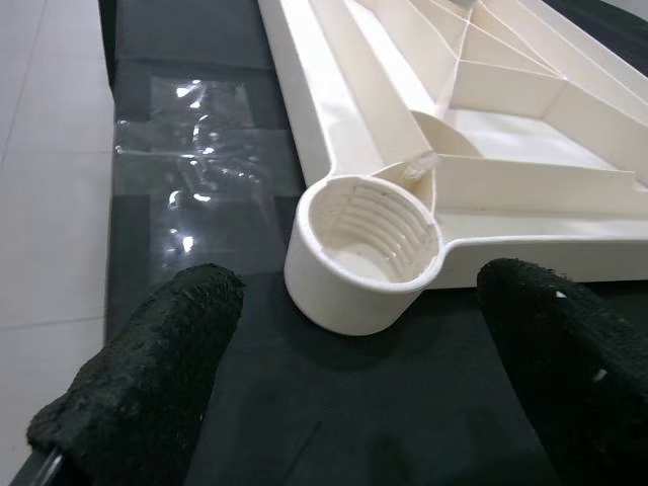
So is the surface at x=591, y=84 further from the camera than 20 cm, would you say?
Yep
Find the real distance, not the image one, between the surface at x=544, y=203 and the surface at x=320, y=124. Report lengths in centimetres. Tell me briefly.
Looks like 14.6 cm.
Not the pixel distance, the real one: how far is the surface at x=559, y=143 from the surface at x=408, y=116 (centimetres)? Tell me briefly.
Around 19.3 cm, point to point.
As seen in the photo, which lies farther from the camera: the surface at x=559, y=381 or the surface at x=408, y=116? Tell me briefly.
The surface at x=408, y=116 lies farther out.
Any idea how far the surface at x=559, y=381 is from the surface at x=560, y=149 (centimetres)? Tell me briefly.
They're about 30.5 cm apart.
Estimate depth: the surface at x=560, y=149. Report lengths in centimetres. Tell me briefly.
Around 32.0 cm.
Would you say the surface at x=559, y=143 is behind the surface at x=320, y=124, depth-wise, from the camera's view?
Yep
